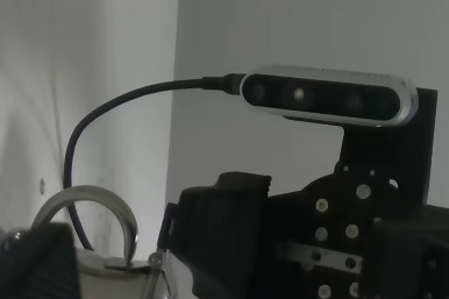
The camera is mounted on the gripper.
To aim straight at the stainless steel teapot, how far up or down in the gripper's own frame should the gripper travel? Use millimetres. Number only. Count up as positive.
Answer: -163
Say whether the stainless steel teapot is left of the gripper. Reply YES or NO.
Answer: YES
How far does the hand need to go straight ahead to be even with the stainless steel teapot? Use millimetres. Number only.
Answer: 178
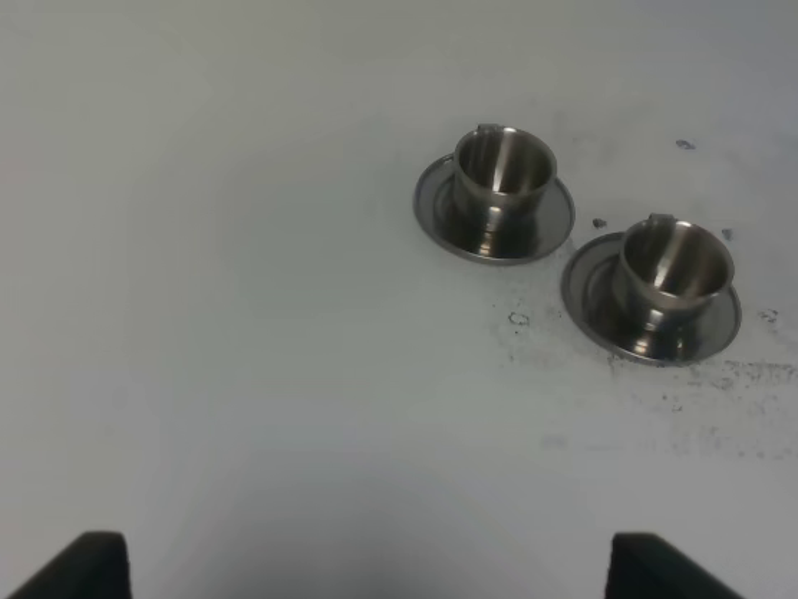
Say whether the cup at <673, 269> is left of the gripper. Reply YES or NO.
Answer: NO
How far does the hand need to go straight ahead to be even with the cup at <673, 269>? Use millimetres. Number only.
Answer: 345
